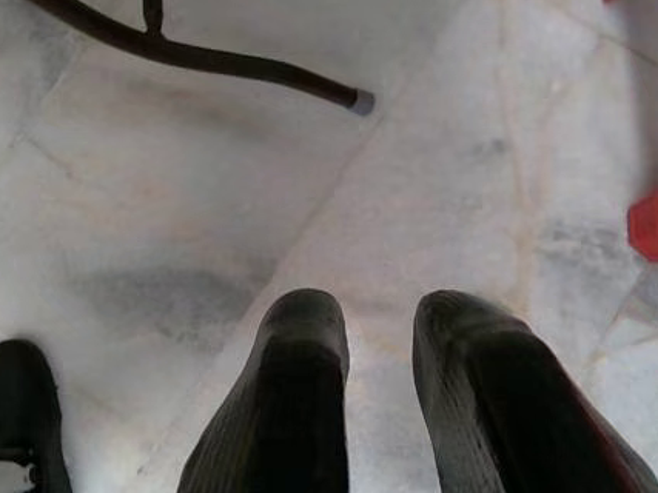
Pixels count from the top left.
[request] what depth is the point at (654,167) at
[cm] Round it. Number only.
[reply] 72
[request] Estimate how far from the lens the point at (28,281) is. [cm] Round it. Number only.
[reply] 66
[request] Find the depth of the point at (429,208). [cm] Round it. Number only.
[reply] 70
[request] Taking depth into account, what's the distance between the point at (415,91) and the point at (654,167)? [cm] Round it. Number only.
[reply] 28
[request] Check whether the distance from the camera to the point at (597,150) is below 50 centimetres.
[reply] no
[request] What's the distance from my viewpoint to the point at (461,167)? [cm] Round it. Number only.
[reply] 71
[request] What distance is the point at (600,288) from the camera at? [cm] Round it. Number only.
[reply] 70
